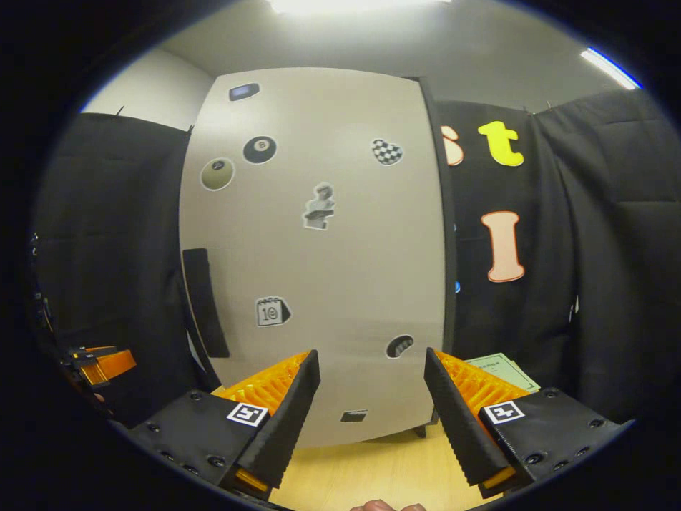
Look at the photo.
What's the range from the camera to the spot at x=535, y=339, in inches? 24.4 inches
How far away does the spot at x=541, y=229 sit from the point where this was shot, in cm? 64.5 centimeters
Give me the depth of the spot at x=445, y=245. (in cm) 29.1 centimeters
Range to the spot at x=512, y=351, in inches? 26.4 inches
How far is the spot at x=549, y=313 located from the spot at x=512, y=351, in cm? 24.4 centimeters
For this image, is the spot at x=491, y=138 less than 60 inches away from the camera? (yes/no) yes
